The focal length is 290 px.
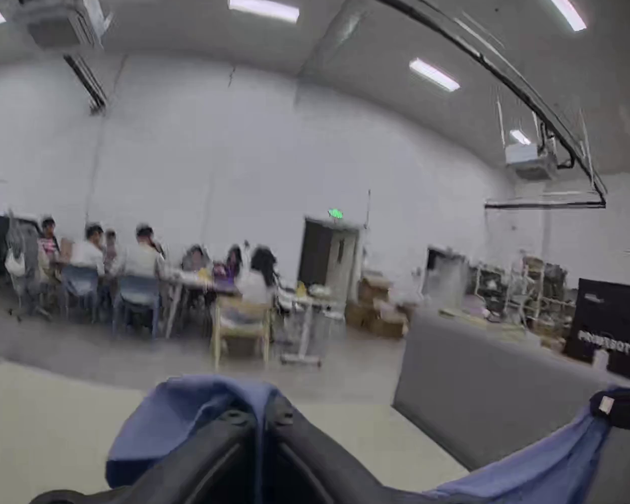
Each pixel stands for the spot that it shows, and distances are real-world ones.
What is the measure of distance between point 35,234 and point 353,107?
7122 mm

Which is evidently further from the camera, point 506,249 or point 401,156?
point 506,249

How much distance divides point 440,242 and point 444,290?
1.743m

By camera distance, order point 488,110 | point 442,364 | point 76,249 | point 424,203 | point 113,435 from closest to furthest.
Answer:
1. point 113,435
2. point 442,364
3. point 76,249
4. point 488,110
5. point 424,203

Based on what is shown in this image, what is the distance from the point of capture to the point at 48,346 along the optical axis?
1817 millimetres

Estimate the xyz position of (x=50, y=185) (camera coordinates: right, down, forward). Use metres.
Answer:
(-5.457, -1.609, 4.173)

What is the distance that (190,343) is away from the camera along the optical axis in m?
3.089

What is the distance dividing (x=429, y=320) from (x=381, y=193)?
6.225 m

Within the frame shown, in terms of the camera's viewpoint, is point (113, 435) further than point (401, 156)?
No

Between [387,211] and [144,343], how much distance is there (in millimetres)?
6207

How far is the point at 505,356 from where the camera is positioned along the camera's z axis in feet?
2.782

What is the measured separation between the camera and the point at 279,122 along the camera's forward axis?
6.086 metres

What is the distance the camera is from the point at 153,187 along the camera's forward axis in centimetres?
510.5

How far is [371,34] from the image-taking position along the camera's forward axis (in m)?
4.436

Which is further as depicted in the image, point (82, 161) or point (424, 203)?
point (424, 203)

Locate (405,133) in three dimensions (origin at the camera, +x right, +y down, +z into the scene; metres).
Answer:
(2.615, -3.276, 7.442)

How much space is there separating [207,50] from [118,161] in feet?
10.432

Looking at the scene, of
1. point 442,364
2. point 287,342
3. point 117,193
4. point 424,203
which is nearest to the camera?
point 442,364

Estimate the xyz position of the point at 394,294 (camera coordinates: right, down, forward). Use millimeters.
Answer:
(2099, 1075, 7330)

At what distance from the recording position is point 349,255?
7067 millimetres

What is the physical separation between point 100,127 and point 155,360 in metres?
5.324

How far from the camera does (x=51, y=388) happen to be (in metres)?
0.723

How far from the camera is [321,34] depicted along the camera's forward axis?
15.199 ft
